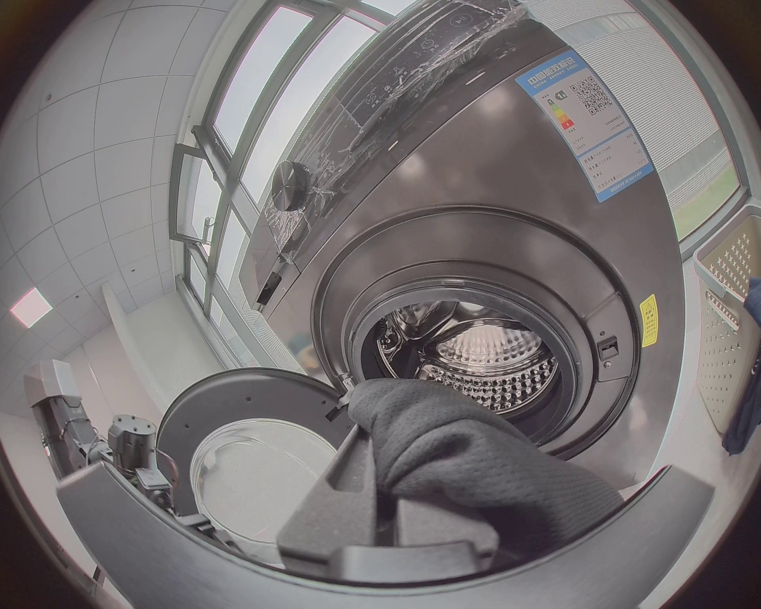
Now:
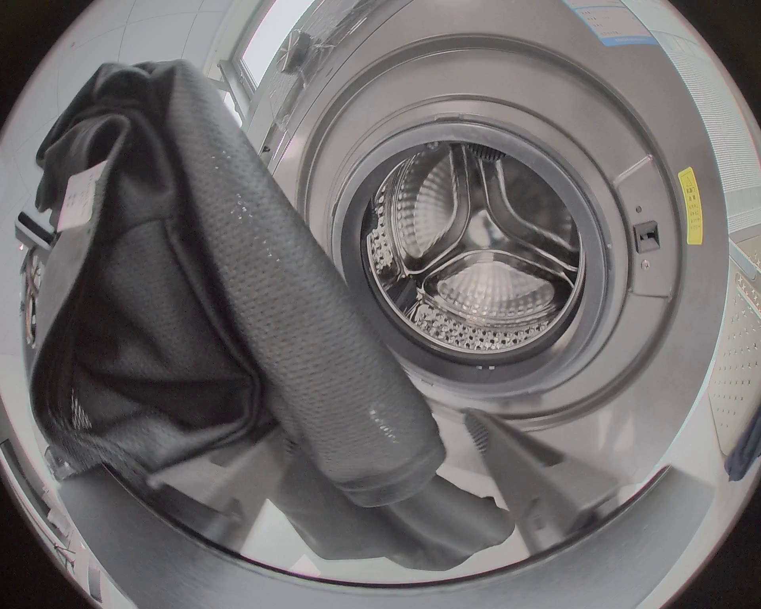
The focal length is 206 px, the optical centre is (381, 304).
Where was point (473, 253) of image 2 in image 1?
[466, 322]
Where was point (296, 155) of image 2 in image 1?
[308, 292]
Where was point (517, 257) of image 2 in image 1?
[504, 320]
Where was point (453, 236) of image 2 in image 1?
[446, 310]
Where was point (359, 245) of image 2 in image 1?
[372, 346]
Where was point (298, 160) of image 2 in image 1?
[310, 297]
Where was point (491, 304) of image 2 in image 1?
[488, 355]
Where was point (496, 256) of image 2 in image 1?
[486, 321]
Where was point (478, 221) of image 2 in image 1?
hidden
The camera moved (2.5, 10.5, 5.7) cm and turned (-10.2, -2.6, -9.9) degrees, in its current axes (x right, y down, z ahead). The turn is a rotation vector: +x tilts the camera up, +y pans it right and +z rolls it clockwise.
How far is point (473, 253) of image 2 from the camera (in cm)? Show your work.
Match in image 1: (466, 322)
Lens distortion: small
Without the rotation = (466, 322) rotated by (10.2, 2.6, 9.9) degrees = (475, 301)
Parallax in y = 301 - 253 = 48 px
Pixels from centre = 301 - 304 = -3 px
Depth = (focal length × move down - pixels from centre × move ahead) / parallax = (206 × 10.5 - (-3) × 5.7) / 48 = (2163 - (-17.1)) / 48 = 2180.1 / 48 = 45.4 cm
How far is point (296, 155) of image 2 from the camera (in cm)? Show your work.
Match in image 1: (308, 292)
Lens distortion: too large to triangulate
Estimated depth ≈ 21.7 cm
